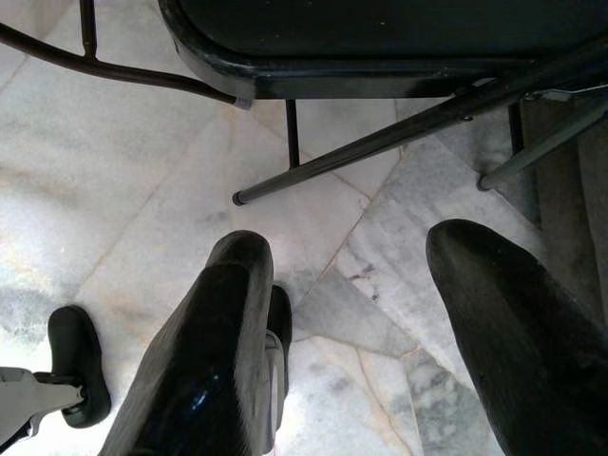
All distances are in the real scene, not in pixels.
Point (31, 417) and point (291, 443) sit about 386mm from each other.
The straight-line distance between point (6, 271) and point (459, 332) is 782mm.
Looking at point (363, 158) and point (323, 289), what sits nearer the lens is point (363, 158).
